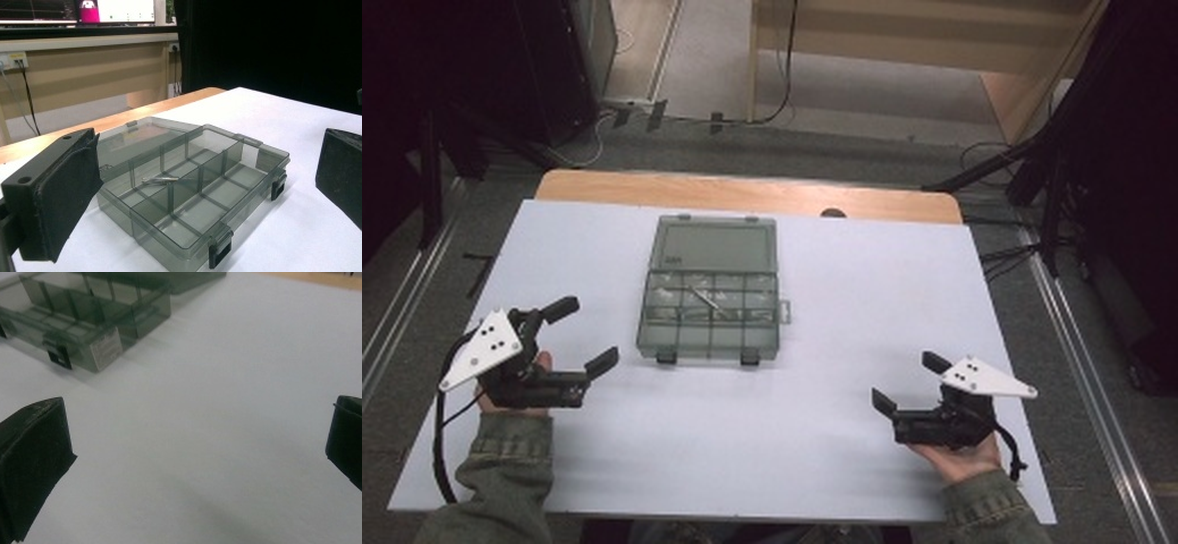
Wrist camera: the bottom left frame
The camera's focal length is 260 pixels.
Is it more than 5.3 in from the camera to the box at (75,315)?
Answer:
Yes
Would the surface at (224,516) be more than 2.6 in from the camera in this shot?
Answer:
Yes
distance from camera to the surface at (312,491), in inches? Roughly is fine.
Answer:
6 in
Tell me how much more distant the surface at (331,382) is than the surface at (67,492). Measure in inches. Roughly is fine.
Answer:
2 in
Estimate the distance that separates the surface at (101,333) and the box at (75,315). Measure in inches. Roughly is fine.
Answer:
5 in
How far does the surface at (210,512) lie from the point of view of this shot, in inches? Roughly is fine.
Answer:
6 in
